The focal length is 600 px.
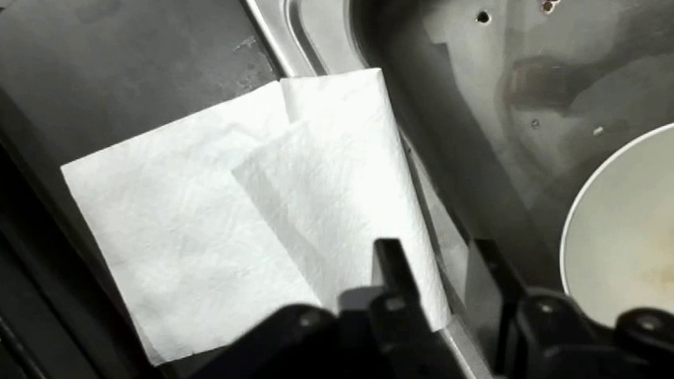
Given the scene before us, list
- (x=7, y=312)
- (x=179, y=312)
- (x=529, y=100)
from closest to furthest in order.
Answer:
(x=7, y=312) → (x=179, y=312) → (x=529, y=100)

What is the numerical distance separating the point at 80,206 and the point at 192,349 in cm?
11.8

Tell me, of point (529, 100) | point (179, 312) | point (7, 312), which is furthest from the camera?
point (529, 100)

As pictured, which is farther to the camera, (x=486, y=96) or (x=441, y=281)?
(x=486, y=96)

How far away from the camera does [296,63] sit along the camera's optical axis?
0.34 m

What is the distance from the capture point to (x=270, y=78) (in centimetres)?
34.7

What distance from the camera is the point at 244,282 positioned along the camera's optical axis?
14.87 inches

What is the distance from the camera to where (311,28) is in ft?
1.09

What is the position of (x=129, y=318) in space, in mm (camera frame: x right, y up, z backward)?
(-140, -87, -398)

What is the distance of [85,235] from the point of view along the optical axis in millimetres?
392

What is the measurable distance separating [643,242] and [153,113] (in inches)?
13.73

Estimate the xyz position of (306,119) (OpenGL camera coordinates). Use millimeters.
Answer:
(-16, 37, -320)

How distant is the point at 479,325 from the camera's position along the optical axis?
0.16 meters

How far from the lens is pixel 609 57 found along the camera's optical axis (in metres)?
0.44

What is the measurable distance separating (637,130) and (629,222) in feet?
0.24

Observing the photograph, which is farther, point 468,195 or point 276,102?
point 468,195

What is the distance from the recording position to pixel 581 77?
0.44 meters

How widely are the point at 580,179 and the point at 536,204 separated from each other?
37 mm

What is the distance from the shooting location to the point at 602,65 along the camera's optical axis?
43.9cm

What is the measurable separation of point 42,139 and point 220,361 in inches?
12.97

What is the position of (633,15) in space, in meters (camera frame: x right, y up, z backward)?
(0.209, 0.123, -0.429)

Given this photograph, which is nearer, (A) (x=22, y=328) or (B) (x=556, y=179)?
(A) (x=22, y=328)

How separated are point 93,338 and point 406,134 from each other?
0.769 ft
